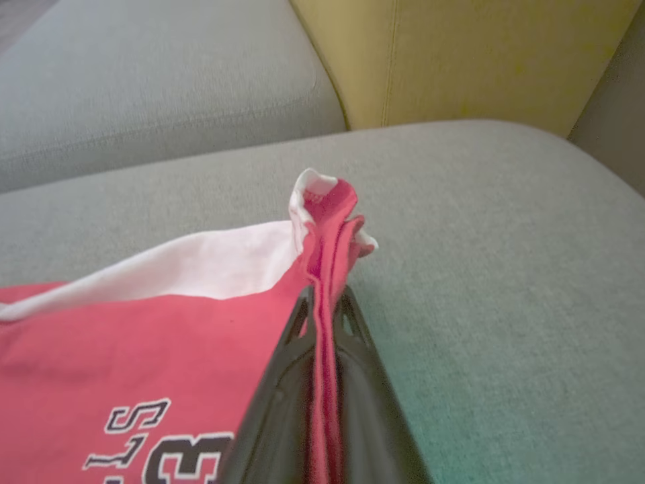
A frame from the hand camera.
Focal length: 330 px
Query: What depth does the camera see point (596,326) at? Use cm.
Result: 15.7cm
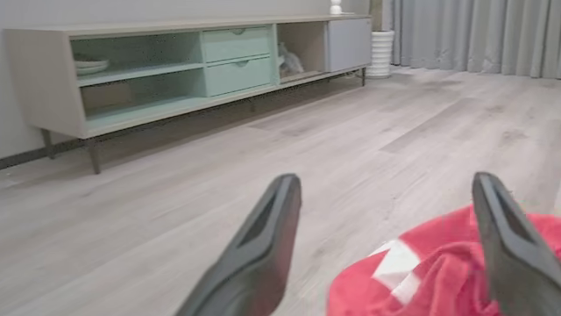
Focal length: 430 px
Query: What depth does the camera see the garment near (438,312) at? Use cm.
Result: 20.5cm
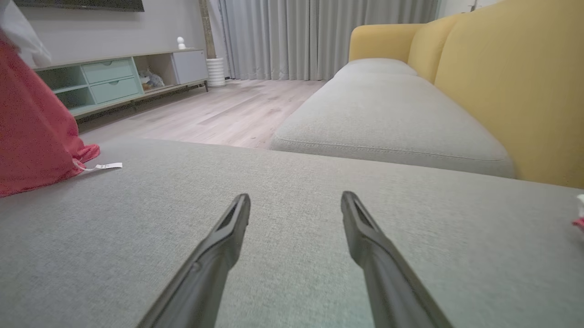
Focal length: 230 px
Query: What depth does the camera see the grey cushion near (292,228) at? Use cm.
Result: 21.3cm
